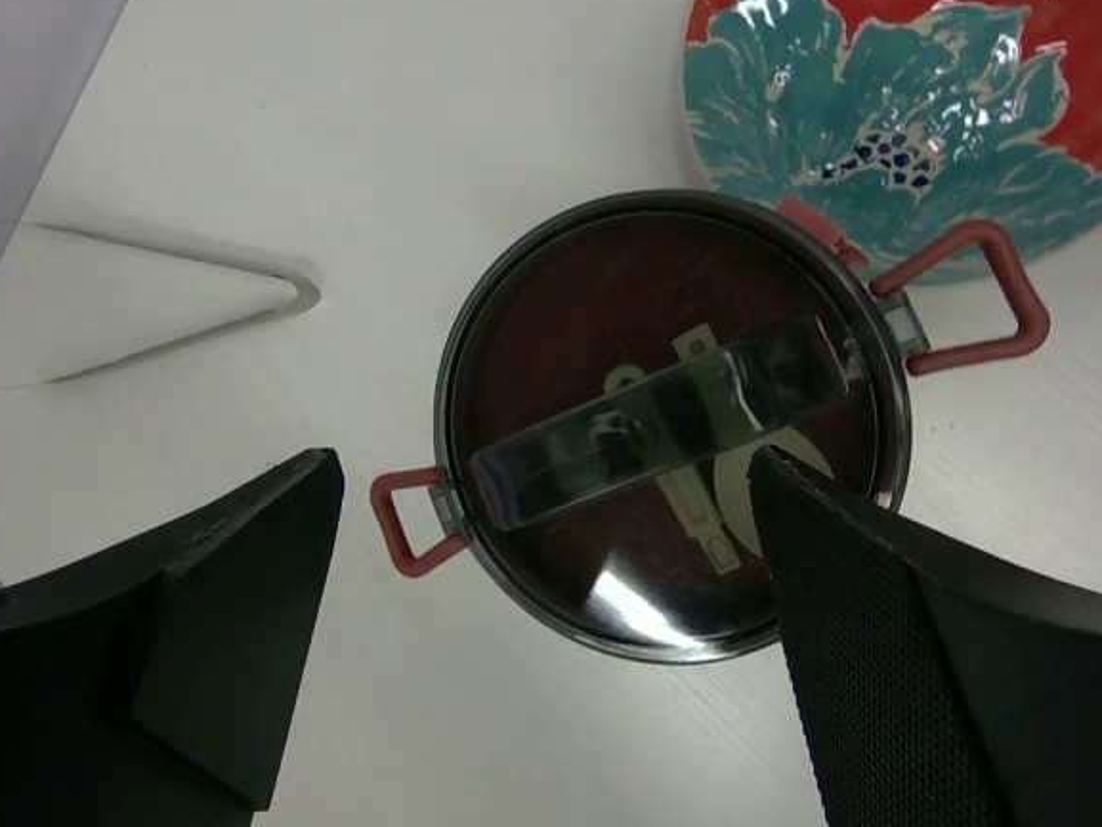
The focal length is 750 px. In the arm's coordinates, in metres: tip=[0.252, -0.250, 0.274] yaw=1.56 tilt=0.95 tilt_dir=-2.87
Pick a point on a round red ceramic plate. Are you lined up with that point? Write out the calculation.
Round red ceramic plate: pixel (910, 71)
Going straight down, the gripper lands at: (606, 448)
Gap right in the picture: about 0.086 m
Gap up in the picture: about 0.161 m
Picture right, in the arm's axes = (cos(yaw), sin(yaw)) = (cos(1.56), sin(1.56)) = (0.011, 1.000)
Picture up, in the arm's axes = (-sin(yaw), cos(yaw)) = (-1.000, 0.011)
Move = gap right * picture right + gap up * picture up = 0.086 * (0.011, 1.000) + 0.161 * (-1.000, 0.011) = (-0.160, 0.088) m
Goal = tip + move = (0.252, -0.250) + (-0.160, 0.088) = (0.092, -0.162) m
Length of the move = sqrt((-0.160)^2 + 0.088^2) = 0.183 m
Lined up (within 0.02 m)? 0.183 >= 0.02, so no
